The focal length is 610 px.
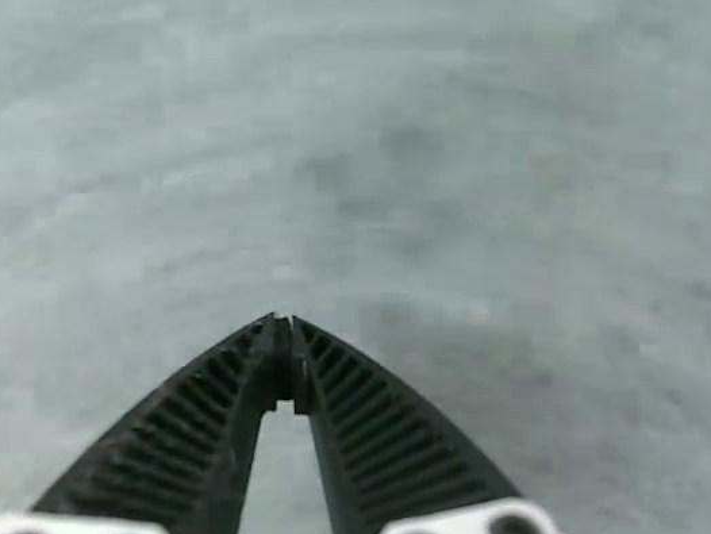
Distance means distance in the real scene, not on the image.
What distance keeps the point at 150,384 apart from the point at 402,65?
10.3cm

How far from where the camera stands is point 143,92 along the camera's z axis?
5.74 inches

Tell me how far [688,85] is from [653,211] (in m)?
0.03

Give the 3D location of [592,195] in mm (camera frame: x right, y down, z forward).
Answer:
(62, -19, 163)

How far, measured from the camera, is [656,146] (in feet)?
0.53

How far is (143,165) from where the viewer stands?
149 mm

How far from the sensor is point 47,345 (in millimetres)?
154

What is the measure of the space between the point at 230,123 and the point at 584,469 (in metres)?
0.14

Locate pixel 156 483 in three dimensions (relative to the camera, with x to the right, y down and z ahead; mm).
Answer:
(-28, 30, 87)

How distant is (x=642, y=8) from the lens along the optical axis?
15.6cm

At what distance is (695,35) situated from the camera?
158 millimetres

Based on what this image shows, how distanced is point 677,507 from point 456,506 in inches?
5.18

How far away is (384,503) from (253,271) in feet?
0.27

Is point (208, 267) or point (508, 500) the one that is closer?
point (508, 500)

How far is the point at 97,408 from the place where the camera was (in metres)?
0.16

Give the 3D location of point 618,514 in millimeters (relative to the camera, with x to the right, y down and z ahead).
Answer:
(75, 70, 181)

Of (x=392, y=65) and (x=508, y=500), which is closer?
(x=508, y=500)

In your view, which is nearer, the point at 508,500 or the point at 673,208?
the point at 508,500

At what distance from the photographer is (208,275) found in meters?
0.15

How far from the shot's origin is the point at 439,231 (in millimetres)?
160

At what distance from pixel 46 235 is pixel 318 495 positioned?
98 millimetres
